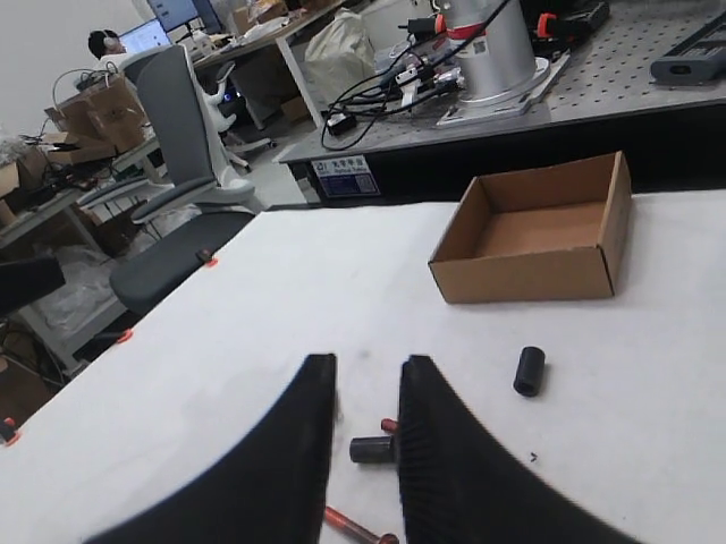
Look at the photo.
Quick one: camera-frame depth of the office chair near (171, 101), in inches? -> 71.5 in
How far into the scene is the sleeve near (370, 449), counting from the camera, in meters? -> 0.404 m
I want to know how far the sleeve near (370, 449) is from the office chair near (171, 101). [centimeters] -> 167.0 cm
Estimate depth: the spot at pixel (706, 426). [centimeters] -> 32.9 cm
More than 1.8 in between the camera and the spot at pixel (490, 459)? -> Yes
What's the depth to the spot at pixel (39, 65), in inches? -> 134.0 in
